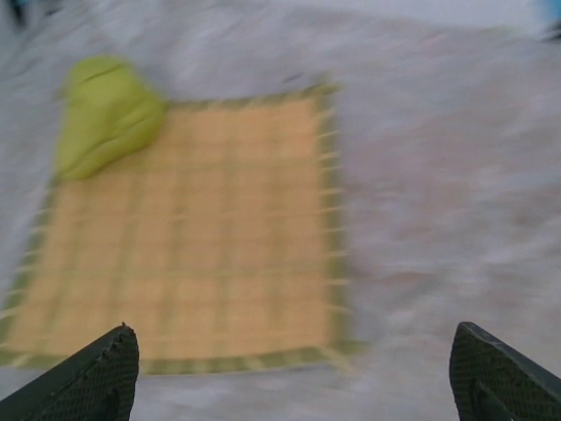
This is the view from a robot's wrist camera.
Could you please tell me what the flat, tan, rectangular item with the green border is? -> It appears to be a woven mat.
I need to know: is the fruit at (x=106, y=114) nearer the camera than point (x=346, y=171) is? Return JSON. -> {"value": true}
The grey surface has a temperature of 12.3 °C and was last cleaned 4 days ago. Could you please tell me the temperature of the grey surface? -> 12.3 °C
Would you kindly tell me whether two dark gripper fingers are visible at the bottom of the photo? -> Yes, two dark gripper fingers are visible at the bottom.
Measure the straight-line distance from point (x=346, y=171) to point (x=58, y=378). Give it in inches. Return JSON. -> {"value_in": 10.3}
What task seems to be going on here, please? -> Possibly reaching for the lumpy yellow-green object
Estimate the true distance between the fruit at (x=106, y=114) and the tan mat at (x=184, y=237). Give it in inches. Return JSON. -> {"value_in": 3.8}
